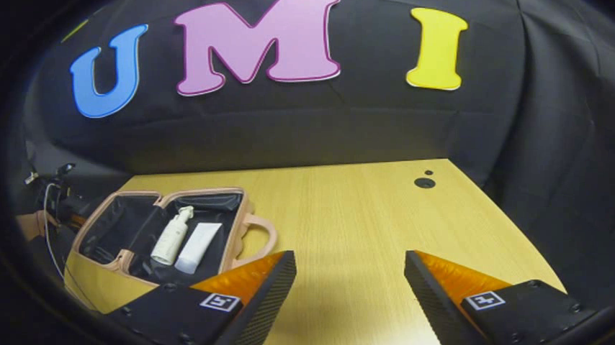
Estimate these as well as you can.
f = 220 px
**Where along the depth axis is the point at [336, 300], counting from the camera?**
0.262 metres

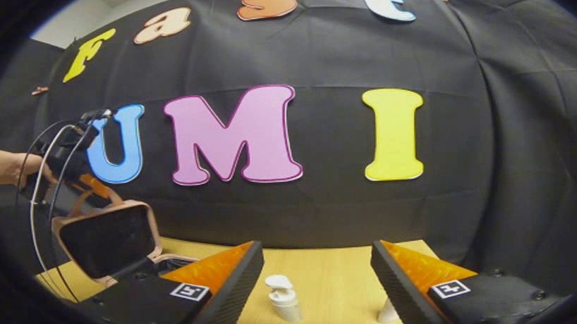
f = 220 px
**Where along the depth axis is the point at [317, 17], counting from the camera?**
0.448 metres

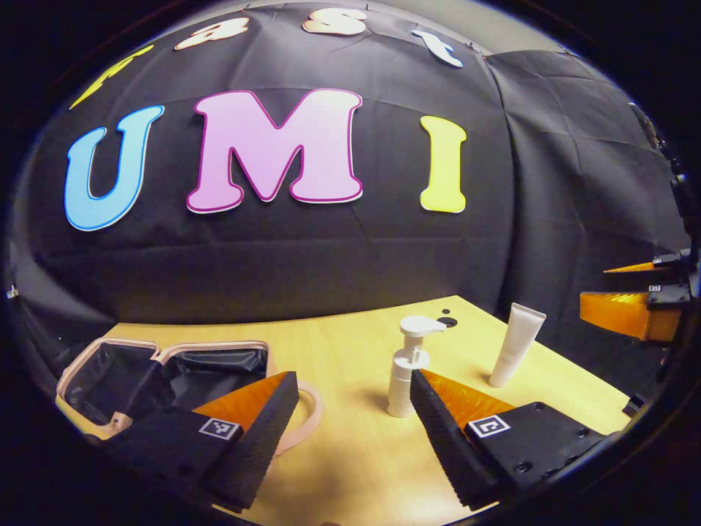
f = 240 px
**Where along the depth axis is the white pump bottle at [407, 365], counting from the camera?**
0.236 metres

